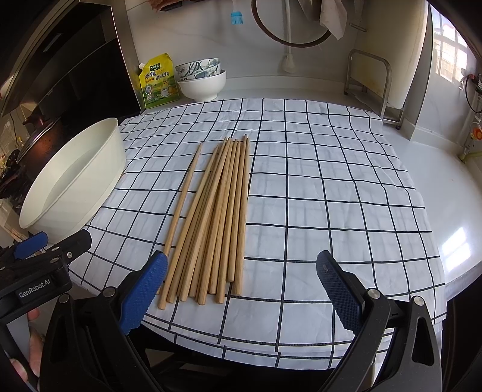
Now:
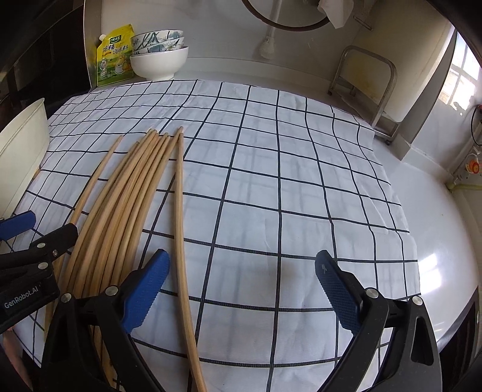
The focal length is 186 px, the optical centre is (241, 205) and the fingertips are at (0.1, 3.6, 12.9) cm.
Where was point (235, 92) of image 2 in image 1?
[275, 106]
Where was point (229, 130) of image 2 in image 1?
[278, 134]
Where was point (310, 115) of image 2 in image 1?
[331, 116]
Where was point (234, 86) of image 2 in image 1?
[273, 101]
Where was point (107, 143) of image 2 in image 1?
[190, 149]
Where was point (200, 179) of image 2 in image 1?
[270, 165]
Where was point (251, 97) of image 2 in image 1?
[287, 108]
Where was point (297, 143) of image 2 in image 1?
[326, 138]
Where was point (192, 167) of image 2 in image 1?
[262, 158]
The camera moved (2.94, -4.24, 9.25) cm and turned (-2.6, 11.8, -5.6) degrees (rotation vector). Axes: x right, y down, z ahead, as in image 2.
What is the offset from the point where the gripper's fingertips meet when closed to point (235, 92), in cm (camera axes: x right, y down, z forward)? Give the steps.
Same point in image 1: (275, 106)
Lens distortion: too large to triangulate
Depth by eye ≈ 25.4 cm
Right of the camera ≈ -1.0 cm
Down from the camera ≈ -17.9 cm
Offset = (right, down, depth) - fingertips = (-1.0, -17.9, 25.4) - (0.1, 3.6, 12.9) = (-1.1, -21.5, 12.5) cm
Between the fingers? no
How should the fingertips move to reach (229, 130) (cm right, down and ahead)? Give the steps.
Same point in image 1: (278, 134)
Lens distortion: too large to triangulate
Depth by eye ≈ 20.8 cm
Right of the camera ≈ -1.5 cm
Down from the camera ≈ -9.0 cm
Offset = (right, down, depth) - fingertips = (-1.5, -9.0, 20.8) - (0.1, 3.6, 12.9) = (-1.6, -12.6, 7.9) cm
Between the fingers? no
